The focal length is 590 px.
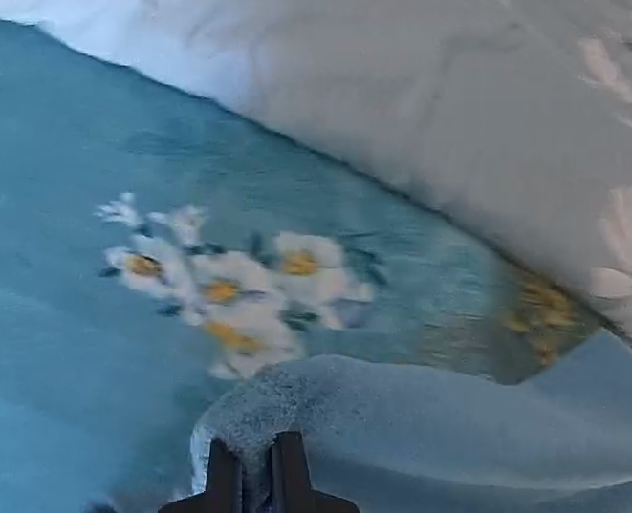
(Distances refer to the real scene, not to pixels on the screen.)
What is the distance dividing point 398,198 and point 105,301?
28.5 cm

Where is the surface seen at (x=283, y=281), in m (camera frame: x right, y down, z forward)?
(-0.026, 0.020, 0.474)

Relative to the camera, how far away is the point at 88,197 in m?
0.418

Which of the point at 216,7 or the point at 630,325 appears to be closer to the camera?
the point at 216,7

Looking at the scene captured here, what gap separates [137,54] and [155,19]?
0.112 feet

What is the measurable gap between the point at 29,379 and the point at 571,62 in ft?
2.540

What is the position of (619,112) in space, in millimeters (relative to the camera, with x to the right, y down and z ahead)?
(453, -218, 772)

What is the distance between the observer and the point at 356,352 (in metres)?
0.483

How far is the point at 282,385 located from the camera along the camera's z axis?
132 millimetres

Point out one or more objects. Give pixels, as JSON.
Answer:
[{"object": "light blue fleece garment", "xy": [442, 437]}]

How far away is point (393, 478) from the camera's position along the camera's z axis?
0.152 m

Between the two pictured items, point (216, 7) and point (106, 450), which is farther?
point (216, 7)

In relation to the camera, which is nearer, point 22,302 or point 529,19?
point 22,302

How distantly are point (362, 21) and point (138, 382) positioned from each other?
39.6 centimetres

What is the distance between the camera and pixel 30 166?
402 mm

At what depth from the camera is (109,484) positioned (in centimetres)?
35.1

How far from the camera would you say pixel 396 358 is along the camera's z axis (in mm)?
501

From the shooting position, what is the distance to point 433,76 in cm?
56.9
